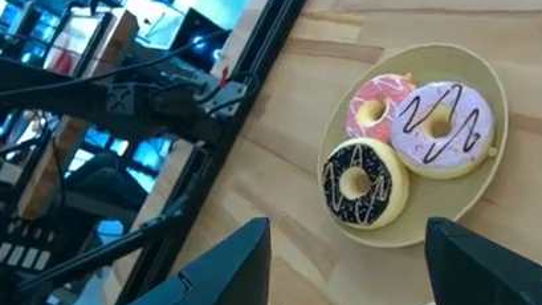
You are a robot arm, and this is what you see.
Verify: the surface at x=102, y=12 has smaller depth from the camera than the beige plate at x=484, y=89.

No

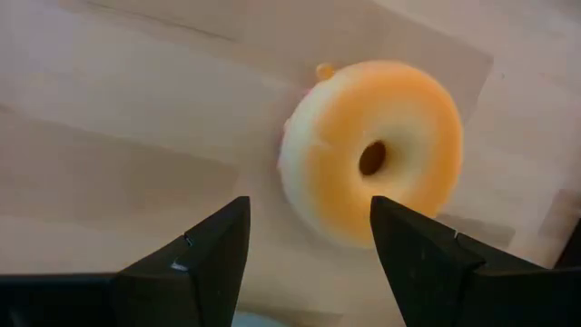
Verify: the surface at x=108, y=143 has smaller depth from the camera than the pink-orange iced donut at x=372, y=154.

Yes

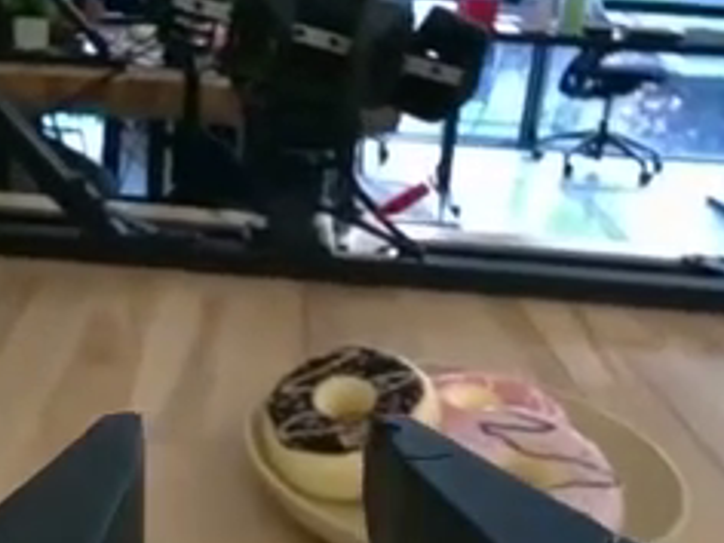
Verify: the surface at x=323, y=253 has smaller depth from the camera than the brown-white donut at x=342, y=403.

No

